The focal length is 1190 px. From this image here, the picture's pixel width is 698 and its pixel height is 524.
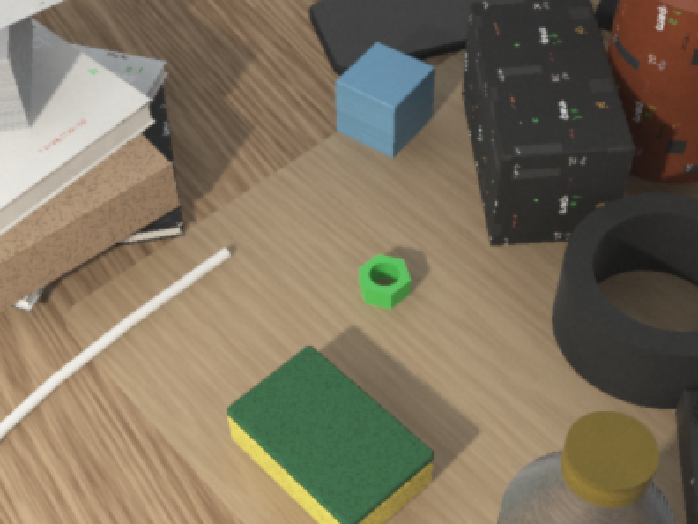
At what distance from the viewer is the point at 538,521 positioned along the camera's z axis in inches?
16.99

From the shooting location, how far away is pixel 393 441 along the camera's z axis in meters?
0.583

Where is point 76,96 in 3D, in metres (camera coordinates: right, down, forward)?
(-0.156, -0.096, 0.674)

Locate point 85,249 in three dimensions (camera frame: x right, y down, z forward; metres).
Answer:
(-0.148, -0.007, 0.661)

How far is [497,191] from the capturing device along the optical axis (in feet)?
2.165

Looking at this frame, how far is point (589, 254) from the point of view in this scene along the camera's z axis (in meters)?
0.630

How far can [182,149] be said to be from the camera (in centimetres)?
75.1

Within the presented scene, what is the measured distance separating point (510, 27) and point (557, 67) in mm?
42

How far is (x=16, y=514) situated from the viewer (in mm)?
589

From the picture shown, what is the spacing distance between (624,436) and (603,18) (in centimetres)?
45.0

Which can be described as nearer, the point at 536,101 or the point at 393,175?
the point at 536,101

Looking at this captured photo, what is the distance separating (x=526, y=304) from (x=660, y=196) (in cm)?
8.9

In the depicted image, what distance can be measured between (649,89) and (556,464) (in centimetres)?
30.3

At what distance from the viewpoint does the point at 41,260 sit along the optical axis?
64.1 centimetres

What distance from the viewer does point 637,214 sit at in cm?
64.7
